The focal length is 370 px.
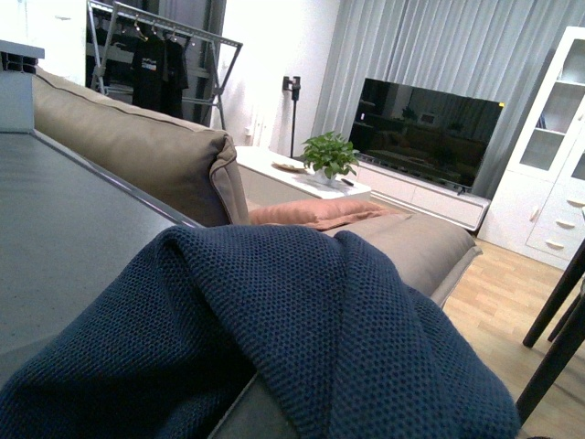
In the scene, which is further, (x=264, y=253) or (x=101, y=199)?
(x=101, y=199)

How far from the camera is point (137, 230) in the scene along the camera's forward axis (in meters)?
0.314

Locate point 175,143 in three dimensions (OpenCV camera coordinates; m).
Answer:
(-0.210, -0.146, 0.653)

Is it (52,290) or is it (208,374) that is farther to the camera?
(52,290)

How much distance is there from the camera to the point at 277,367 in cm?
6.0

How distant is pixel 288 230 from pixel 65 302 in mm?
185

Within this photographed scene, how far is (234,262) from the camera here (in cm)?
7.2

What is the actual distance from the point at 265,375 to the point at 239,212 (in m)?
0.656

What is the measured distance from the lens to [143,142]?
683 mm

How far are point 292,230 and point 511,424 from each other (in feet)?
0.173

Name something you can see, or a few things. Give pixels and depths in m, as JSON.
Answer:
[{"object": "sofa", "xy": [138, 147], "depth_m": 0.683}, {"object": "navy knit cloth", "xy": [302, 339], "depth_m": 0.062}]

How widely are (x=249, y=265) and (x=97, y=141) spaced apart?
0.790 meters

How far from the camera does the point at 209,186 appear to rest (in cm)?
64.4

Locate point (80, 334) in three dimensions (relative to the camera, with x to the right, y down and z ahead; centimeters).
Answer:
(-4.5, 2.3, 7.7)

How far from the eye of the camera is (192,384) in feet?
0.252

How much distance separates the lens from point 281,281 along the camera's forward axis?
0.227 feet

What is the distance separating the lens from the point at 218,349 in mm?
74

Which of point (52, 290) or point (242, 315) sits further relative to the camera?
point (52, 290)
